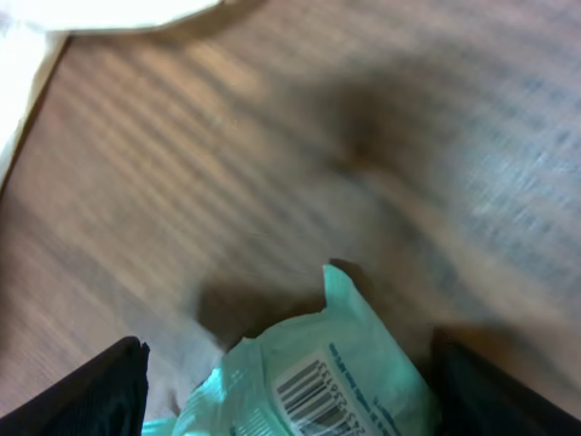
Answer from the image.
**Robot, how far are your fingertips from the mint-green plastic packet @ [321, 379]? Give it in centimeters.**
0.9

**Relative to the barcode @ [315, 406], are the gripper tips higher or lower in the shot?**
higher

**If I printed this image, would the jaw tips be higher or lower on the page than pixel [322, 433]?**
higher

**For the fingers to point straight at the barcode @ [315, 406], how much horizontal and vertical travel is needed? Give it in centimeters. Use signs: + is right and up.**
(0.3, -0.2)

